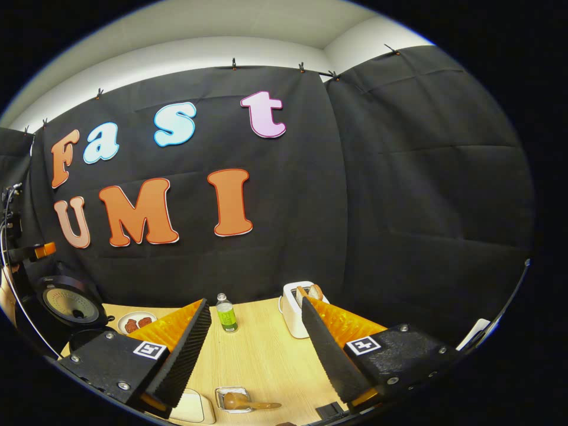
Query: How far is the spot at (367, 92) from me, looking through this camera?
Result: 67.3 centimetres
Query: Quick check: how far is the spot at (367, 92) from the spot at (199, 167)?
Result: 89.3 centimetres
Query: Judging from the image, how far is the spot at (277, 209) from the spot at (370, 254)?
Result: 50.3 centimetres
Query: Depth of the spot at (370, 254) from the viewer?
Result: 81.5 centimetres
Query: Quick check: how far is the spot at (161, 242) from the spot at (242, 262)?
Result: 38.2 centimetres
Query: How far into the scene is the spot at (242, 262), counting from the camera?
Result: 82.6 centimetres
